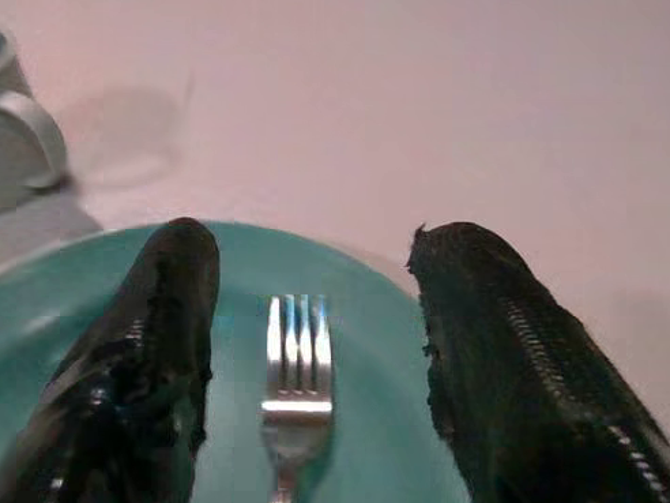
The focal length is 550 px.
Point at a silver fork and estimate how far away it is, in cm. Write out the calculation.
Position in the image: (297, 405)
Edges: (263, 414), (331, 414)
Span in pixels = 331 - 263 = 68 px
Real span: about 2.4 cm
Depth = focal length * real span / span in pixels = 550 * 2.4 / 68 = 19.4 cm
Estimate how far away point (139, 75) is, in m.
0.398
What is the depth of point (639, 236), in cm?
27.7
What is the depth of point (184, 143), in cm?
33.9
